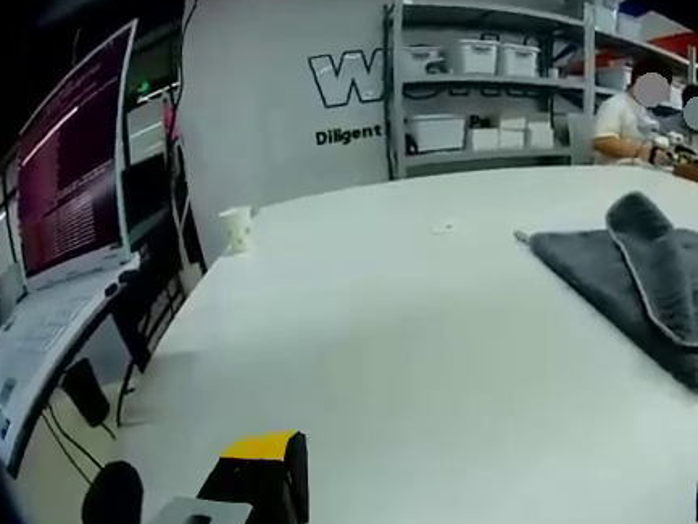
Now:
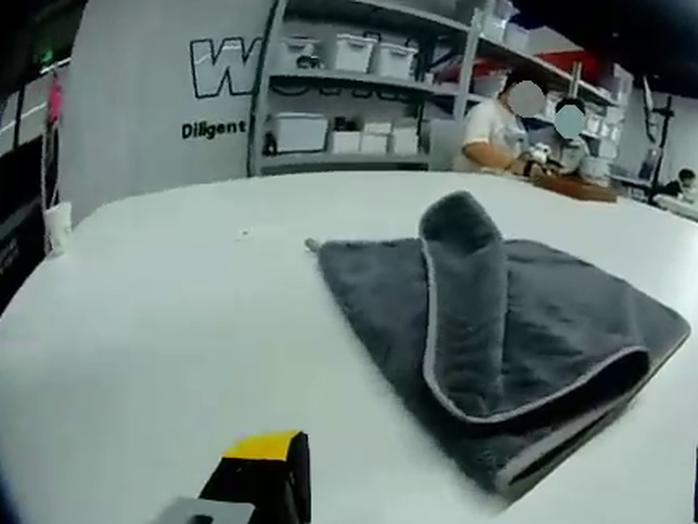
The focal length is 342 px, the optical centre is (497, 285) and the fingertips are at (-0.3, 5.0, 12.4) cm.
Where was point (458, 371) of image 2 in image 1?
[669, 318]
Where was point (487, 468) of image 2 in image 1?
[696, 370]
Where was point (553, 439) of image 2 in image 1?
out of view
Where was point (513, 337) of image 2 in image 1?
[696, 298]
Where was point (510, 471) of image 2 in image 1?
out of view
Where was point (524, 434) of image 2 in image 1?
out of view
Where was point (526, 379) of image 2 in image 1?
out of view
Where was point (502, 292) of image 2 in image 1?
[684, 269]
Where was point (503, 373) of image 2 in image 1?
[693, 320]
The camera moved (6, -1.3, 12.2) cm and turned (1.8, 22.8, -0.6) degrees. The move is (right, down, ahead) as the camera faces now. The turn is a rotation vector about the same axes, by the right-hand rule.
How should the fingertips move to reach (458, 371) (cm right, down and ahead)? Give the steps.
Same point in image 1: (669, 318)
Lens distortion: too large to triangulate
Depth ≈ 20.9 cm
Right of the camera = (x - centre x) · depth / focal length = (458 - 497) · 20.9 / 342 = -2.4 cm
Down from the camera = (y - centre y) · depth / focal length = (371 - 285) · 20.9 / 342 = 5.3 cm
From the fingertips = (right, down, depth) - fingertips = (-2.4, 5.3, 20.9) - (-0.3, 5.0, 12.4) = (-2.1, 0.3, 8.5) cm
Between the fingers? no
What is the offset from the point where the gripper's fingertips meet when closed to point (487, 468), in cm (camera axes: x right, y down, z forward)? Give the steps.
Same point in image 1: (696, 370)
Lens distortion: large, but it has little effect on this depth
Corrected for the turn = (696, 370) rotated by (-1.8, -22.8, 0.6) degrees = (541, 371)
Parallax in y = 371 - 468 = -97 px
Pixels from centre = 371 - 285 = 86 px
Depth = (focal length · move down - pixels from centre · move ahead) / parallax = (342 · (-1.3) - 86 · 12.2) / (-97) = (-444.6 - 1049.2) / (-97) = -1493.8 / (-97) = 15.4 cm
Right of the camera ≈ -0.5 cm
Down from the camera ≈ 9.1 cm
From the fingertips = (right, down, depth) - fingertips = (-0.5, 9.1, 15.4) - (-0.3, 5.0, 12.4) = (-0.2, 4.1, 3.0) cm
Between the fingers? no
